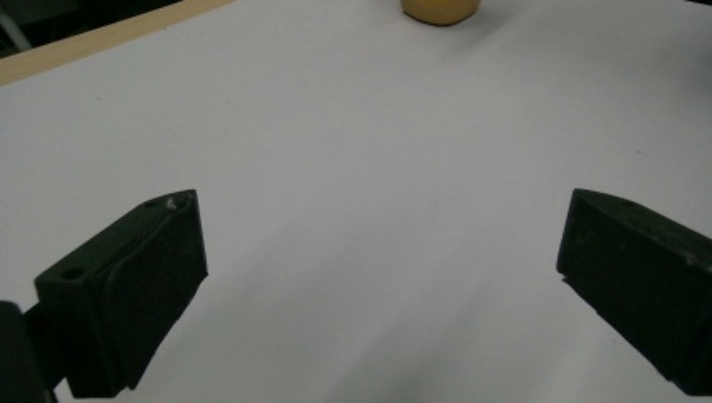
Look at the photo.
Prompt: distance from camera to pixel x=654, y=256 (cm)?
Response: Close to 7.0 cm.

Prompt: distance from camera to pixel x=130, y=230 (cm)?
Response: Close to 7.1 cm.

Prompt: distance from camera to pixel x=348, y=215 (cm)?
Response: Close to 19.7 cm.

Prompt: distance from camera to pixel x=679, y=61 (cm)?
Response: Close to 30.2 cm.

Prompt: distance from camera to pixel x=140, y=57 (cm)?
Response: Close to 30.4 cm.

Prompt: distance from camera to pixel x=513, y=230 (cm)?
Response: Close to 19.1 cm.

